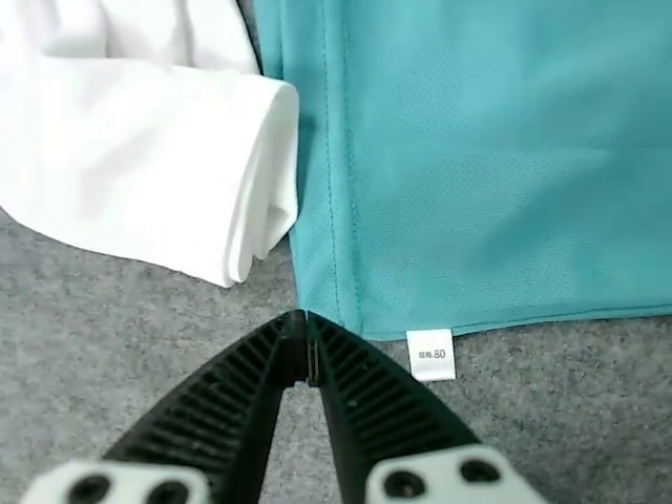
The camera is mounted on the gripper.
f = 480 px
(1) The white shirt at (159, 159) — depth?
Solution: 13.2cm
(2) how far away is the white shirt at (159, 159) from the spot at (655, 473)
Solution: 19.7cm
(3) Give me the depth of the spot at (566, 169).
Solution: 14.8cm
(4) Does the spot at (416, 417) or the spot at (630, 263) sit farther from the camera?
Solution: The spot at (630, 263)
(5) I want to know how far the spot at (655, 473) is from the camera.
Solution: 16.8cm
